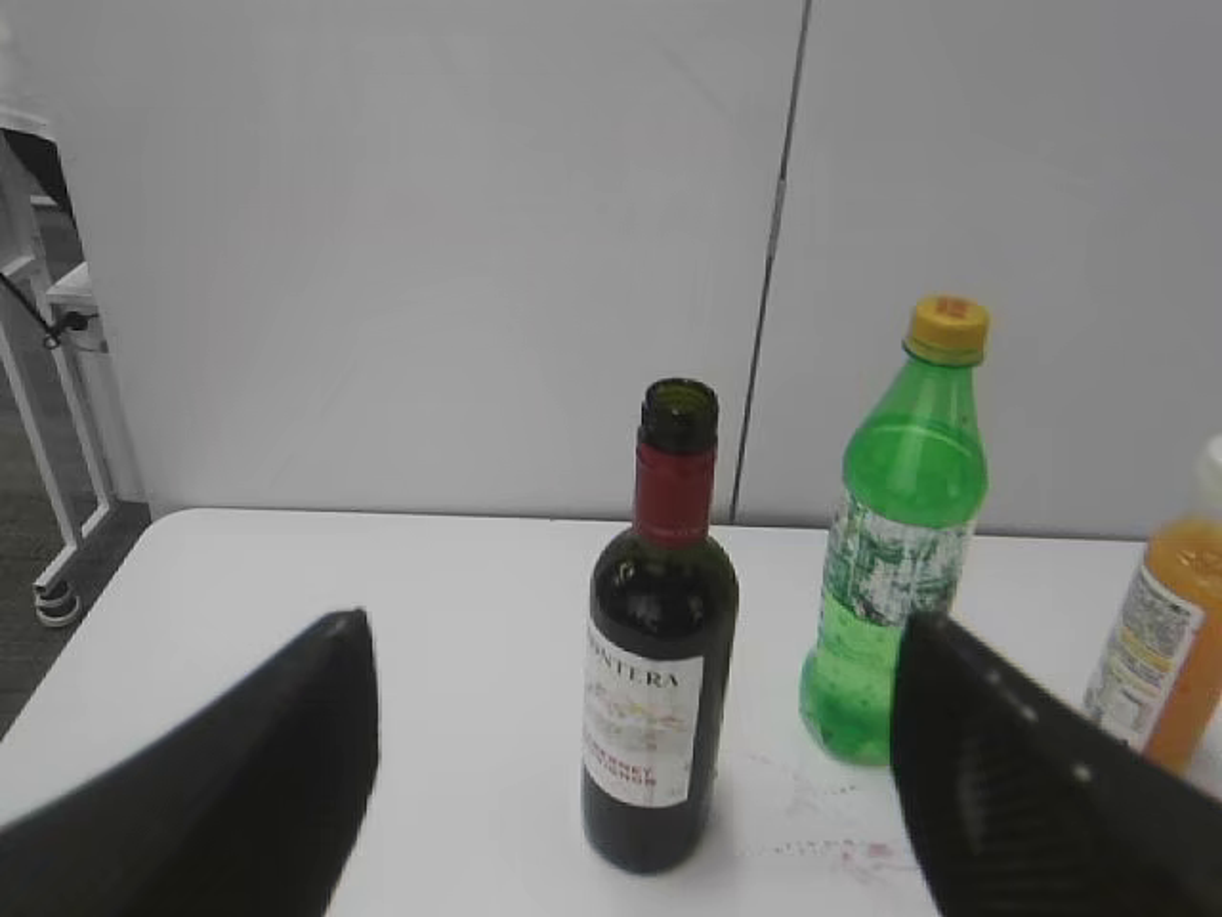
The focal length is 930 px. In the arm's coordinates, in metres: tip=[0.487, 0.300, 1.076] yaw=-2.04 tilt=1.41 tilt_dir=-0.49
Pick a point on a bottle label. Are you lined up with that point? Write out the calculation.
Bottle label: at (642, 702)
Spot straight below the gripper: below the image
Error right in the image: about 0.033 m
Error up in the image: about 0.180 m
Image right, in the arm's axes = (cos(yaw), sin(yaw)) = (cos(-2.04), sin(-2.04)) = (-0.452, -0.892)
Image up, in the arm's axes = (-sin(yaw), cos(yaw)) = (0.892, -0.452)
Move = error right * image right + error up * image up = 0.033 * (-0.452, -0.892) + 0.180 * (0.892, -0.452) = (0.146, -0.111) m
Target = tip + move = (0.487, 0.300) + (0.146, -0.111) = (0.633, 0.189) m
Distance to move = sqrt(0.146^2 + (-0.111)^2) = 0.183 m
Lined up (within 0.02 m)? 0.183 >= 0.02, so no
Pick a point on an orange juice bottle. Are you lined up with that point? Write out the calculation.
Orange juice bottle: at (1156, 686)
Spot straight below the gripper: below the image
Error right in the image: about 0.271 m
Error up in the image: about 0.228 m
Image right, in the arm's axes = (cos(yaw), sin(yaw)) = (cos(-2.04), sin(-2.04)) = (-0.452, -0.892)
Image up, in the arm's axes = (-sin(yaw), cos(yaw)) = (0.892, -0.452)
Move = error right * image right + error up * image up = 0.271 * (-0.452, -0.892) + 0.228 * (0.892, -0.452) = (0.081, -0.345) m
Target = tip + move = (0.487, 0.300) + (0.081, -0.345) = (0.568, -0.045) m
Distance to move = sqrt(0.081^2 + (-0.345)^2) = 0.354 m
Lined up (within 0.02 m)? 0.354 >= 0.02, so no
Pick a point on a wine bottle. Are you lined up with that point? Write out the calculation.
Wine bottle: at (663, 587)
Spot straight below the gripper: below the image
Error right in the image: about 0.034 m
Error up in the image: about 0.188 m
Image right, in the arm's axes = (cos(yaw), sin(yaw)) = (cos(-2.04), sin(-2.04)) = (-0.452, -0.892)
Image up, in the arm's axes = (-sin(yaw), cos(yaw)) = (0.892, -0.452)
Move = error right * image right + error up * image up = 0.034 * (-0.452, -0.892) + 0.188 * (0.892, -0.452) = (0.152, -0.115) m
Target = tip + move = (0.487, 0.300) + (0.152, -0.115) = (0.639, 0.185) m
Distance to move = sqrt(0.152^2 + (-0.115)^2) = 0.191 m
Lined up (within 0.02 m)? 0.191 >= 0.02, so no
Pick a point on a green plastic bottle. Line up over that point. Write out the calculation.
Green plastic bottle: at (913, 459)
Spot straight below the gripper: below the image
Error right in the image: about 0.141 m
Error up in the image: about 0.257 m
Image right, in the arm's axes = (cos(yaw), sin(yaw)) = (cos(-2.04), sin(-2.04)) = (-0.452, -0.892)
Image up, in the arm's axes = (-sin(yaw), cos(yaw)) = (0.892, -0.452)
Move = error right * image right + error up * image up = 0.141 * (-0.452, -0.892) + 0.257 * (0.892, -0.452) = (0.166, -0.242) m
Target = tip + move = (0.487, 0.300) + (0.166, -0.242) = (0.653, 0.058) m
Distance to move = sqrt(0.166^2 + (-0.242)^2) = 0.293 m
Lined up before the move (within 0.02 m)? 0.293 >= 0.02, so no
